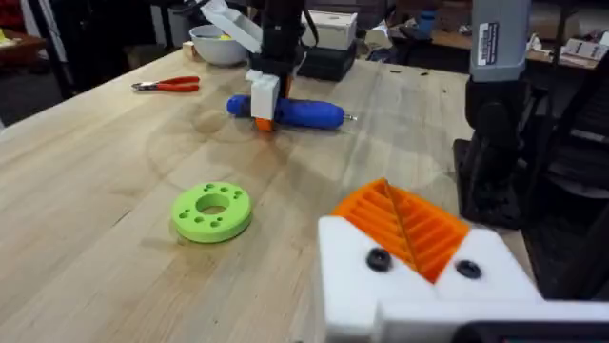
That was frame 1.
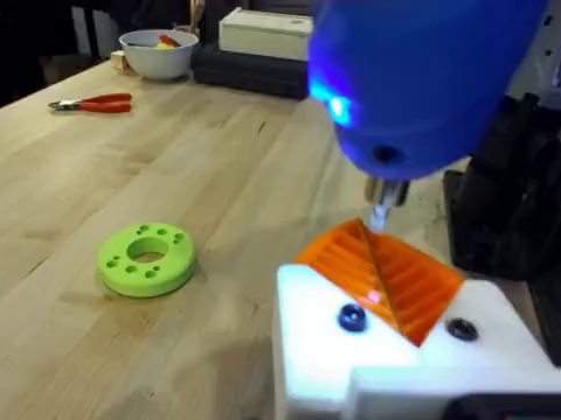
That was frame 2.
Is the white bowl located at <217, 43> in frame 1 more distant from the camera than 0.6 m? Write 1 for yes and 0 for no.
1
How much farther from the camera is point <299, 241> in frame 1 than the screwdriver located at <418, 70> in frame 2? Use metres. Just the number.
0.304
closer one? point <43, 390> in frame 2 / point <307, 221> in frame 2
point <43, 390> in frame 2
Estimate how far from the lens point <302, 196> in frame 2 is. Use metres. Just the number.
0.527
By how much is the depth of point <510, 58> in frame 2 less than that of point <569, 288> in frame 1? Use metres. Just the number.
0.187
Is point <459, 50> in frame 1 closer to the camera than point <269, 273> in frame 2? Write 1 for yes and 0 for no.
0
